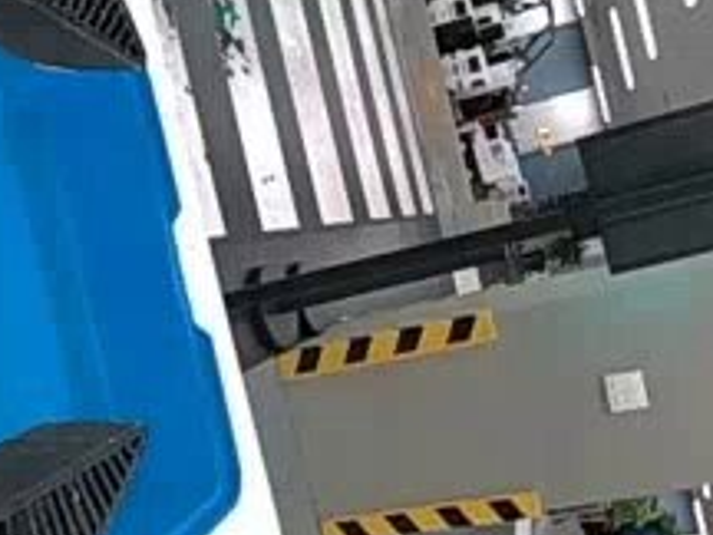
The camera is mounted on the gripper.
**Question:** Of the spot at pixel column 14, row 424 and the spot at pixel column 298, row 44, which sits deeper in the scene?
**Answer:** spot at pixel column 298, row 44

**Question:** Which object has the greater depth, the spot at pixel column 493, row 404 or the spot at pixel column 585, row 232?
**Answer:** spot at pixel column 493, row 404

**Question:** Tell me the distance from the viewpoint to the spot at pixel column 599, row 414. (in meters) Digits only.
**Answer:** 2.35

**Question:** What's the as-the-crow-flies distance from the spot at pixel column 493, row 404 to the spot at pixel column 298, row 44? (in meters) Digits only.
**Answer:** 2.25

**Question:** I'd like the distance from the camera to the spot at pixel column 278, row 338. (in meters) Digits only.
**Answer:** 2.64

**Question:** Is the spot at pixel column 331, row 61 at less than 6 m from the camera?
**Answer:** Yes

